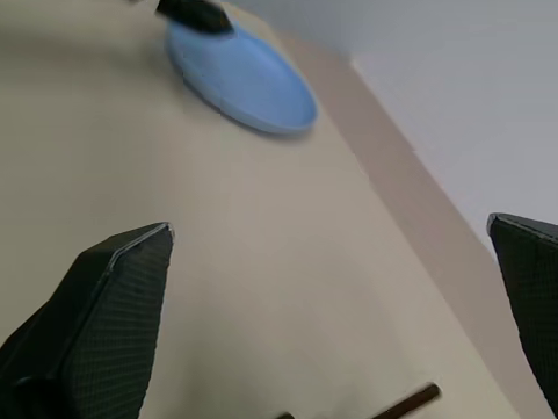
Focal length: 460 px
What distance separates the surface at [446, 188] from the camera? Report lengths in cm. 69.4 centimeters
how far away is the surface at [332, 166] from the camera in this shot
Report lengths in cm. 53.6 centimeters
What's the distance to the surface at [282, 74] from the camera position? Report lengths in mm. 599 millimeters
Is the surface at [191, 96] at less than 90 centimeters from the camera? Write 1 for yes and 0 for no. 1
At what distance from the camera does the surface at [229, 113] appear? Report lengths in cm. 45.9 centimeters
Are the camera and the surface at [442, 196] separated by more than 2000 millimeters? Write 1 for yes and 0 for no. 0
